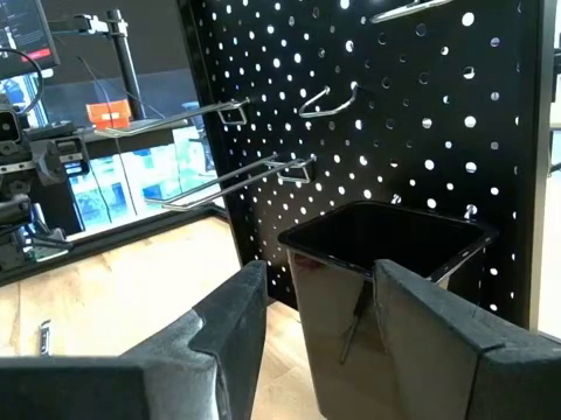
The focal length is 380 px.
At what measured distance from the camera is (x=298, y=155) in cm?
32.1

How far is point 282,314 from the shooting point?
421 millimetres

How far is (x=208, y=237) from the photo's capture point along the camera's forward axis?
0.683 metres

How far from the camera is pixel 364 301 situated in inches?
7.46

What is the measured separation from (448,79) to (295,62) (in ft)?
0.398

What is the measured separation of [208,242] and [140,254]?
0.117 m

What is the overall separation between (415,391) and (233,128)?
1.085 feet

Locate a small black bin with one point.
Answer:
[386, 252]

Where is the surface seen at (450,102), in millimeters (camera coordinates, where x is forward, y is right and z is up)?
(209, 95, 60)

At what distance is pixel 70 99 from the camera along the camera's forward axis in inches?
55.06

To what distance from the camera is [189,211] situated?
813 mm

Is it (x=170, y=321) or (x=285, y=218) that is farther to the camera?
(x=170, y=321)

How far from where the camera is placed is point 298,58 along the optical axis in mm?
281

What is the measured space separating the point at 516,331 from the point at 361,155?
0.215 meters

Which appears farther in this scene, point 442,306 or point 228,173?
point 228,173

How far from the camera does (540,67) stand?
16.6 centimetres

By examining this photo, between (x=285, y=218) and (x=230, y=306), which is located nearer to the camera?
(x=230, y=306)

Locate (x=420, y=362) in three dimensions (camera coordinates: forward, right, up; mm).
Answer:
(77, 29, -31)
